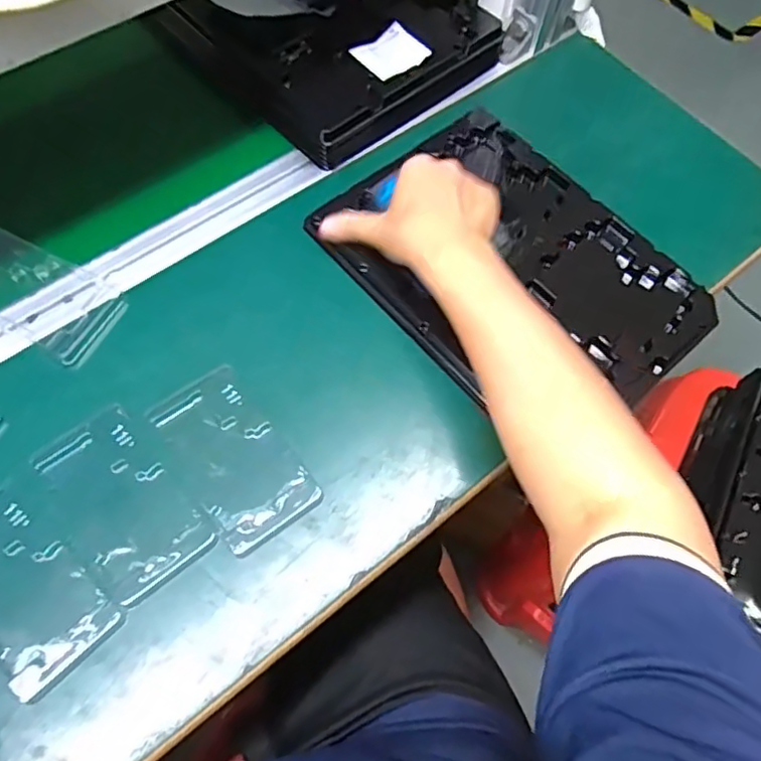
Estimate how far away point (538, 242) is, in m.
0.512
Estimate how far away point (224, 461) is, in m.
0.448
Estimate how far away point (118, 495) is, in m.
0.431
